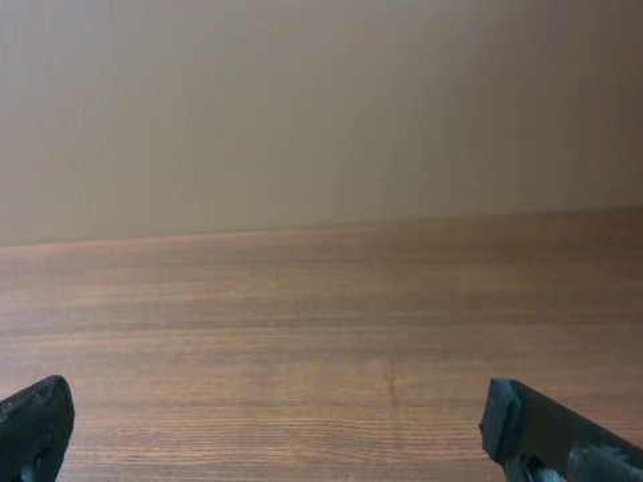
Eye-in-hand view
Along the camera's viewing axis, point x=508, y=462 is 92 millimeters out.
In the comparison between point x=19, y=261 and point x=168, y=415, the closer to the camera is point x=168, y=415.
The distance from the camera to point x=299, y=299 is 460 millimeters.
